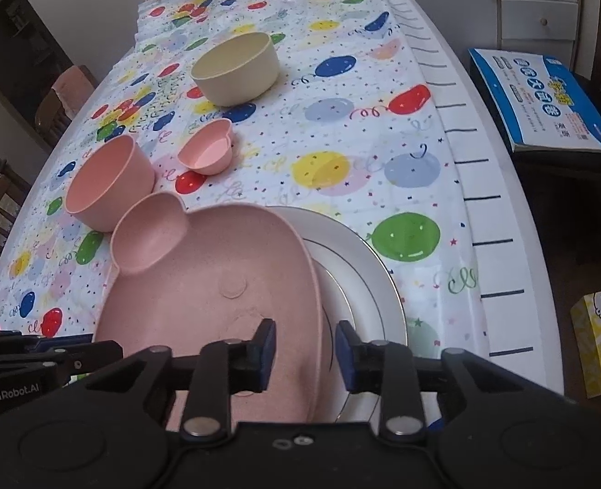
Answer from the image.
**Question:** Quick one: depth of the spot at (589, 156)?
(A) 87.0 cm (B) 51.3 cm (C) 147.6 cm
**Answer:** (B) 51.3 cm

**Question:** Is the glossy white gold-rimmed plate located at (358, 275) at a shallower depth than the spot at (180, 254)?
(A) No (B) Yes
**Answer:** (B) Yes

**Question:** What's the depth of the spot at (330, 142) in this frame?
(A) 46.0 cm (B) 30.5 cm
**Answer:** (B) 30.5 cm

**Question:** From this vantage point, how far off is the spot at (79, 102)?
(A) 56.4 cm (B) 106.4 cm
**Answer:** (B) 106.4 cm

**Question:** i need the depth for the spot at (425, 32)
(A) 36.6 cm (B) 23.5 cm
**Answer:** (A) 36.6 cm

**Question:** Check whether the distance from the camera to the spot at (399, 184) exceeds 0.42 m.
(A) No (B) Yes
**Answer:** (A) No

